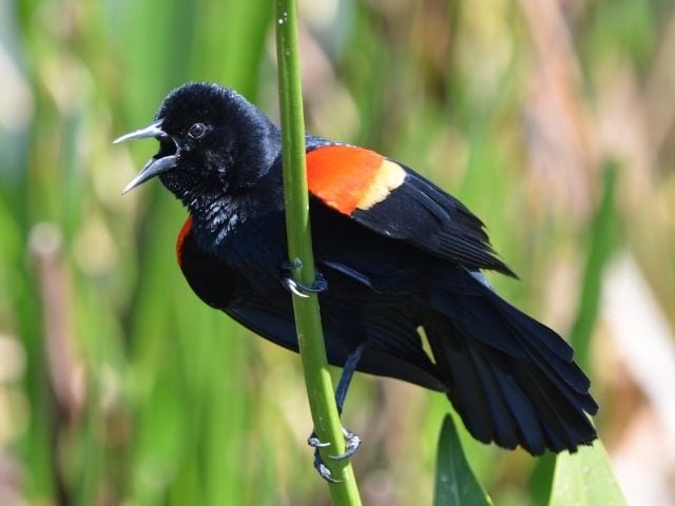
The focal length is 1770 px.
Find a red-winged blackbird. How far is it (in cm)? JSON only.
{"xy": [362, 269], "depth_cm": 61.1}
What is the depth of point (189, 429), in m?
0.779
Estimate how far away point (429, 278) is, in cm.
62.1
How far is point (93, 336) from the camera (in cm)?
80.1
